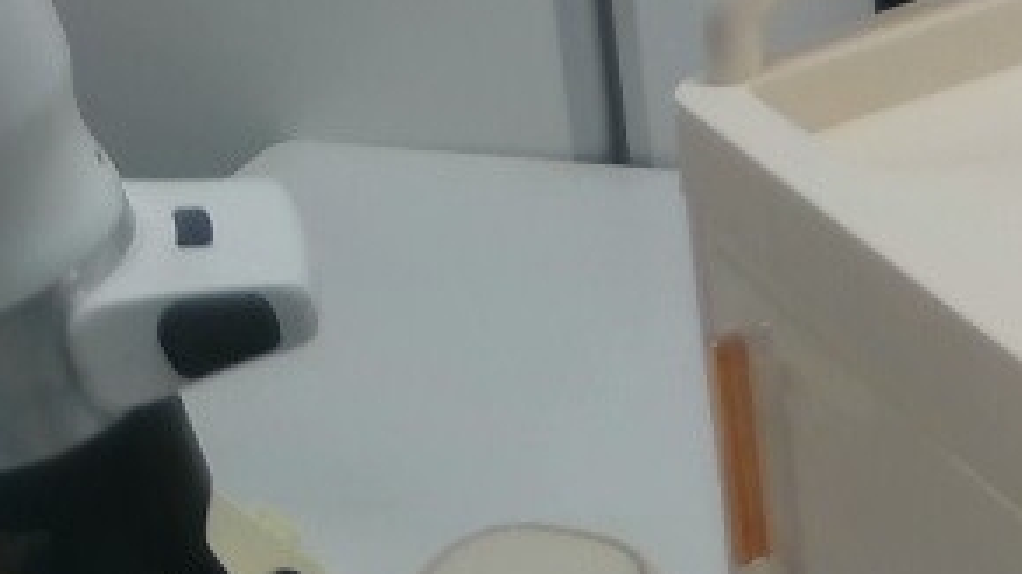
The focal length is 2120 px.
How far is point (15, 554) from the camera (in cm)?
61.3
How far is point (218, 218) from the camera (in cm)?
59.1
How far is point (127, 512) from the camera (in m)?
0.604
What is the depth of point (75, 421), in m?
0.575
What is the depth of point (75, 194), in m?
0.555
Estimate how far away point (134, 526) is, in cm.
60.7
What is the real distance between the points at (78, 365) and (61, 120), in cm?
6.5
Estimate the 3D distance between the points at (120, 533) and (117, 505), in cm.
0.9
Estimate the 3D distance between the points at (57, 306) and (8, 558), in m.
0.091
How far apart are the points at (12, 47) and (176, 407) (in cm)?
12.8
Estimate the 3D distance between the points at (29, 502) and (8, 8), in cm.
14.0
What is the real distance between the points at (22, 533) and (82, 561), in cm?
1.9
